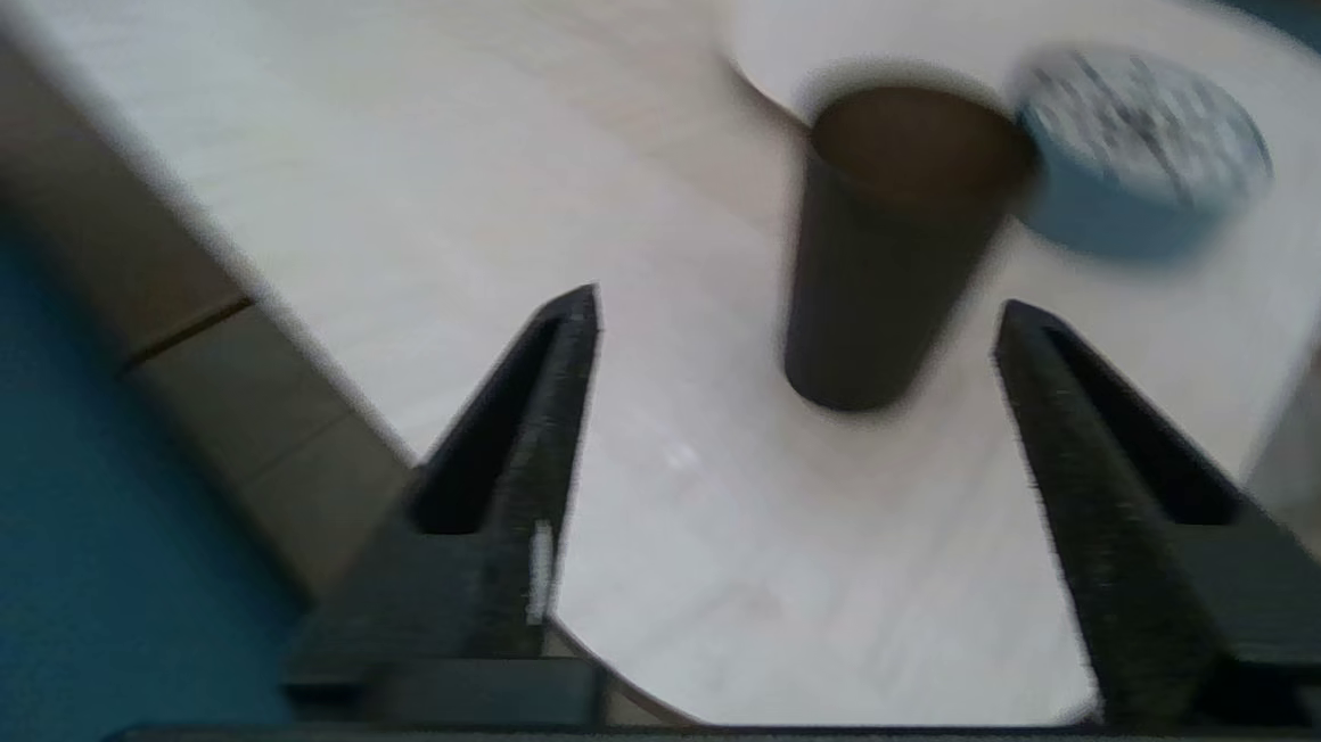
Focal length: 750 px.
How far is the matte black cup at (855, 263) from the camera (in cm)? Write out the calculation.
True size ≈ 13.2 cm
Edge pixels: (786, 375), (960, 95)
Size in the image = √((960 − 786)² + (375 − 95)²) = 330 px
Depth = focal length × true size / size in the image = 750 × 13.2 / 330 = 30.0 cm
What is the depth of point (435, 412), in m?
0.306
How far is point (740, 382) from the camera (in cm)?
33.0
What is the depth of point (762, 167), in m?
0.434
